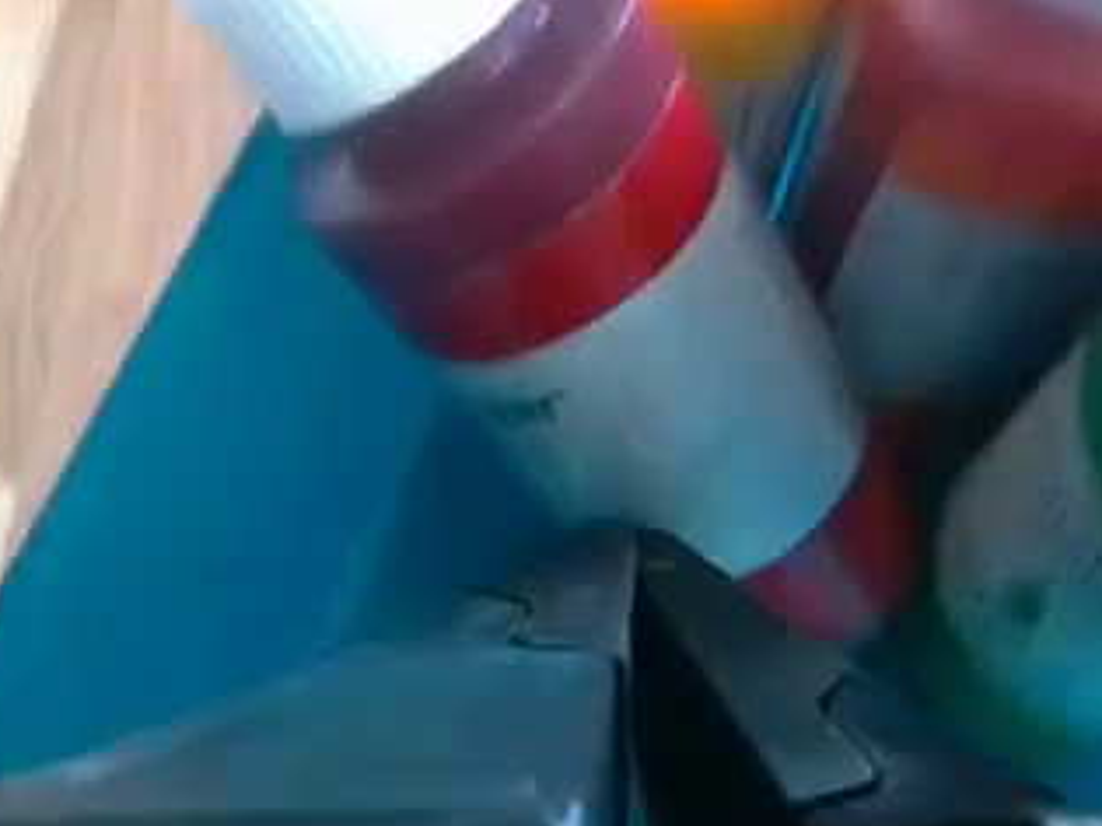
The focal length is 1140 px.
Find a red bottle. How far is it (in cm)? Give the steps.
Position in the image: (533, 211)
Edge pixels: (350, 272), (688, 81)
Apparent size = √((688 - 350)² + (272 - 81)²) = 388 px
Actual size ≈ 3.2 cm
Distance from the camera = focal length · actual size / apparent size = 1140 · 3.2 / 388 = 9.4 cm
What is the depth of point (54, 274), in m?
0.173
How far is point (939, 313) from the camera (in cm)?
11.3
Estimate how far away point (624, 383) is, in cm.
9.8
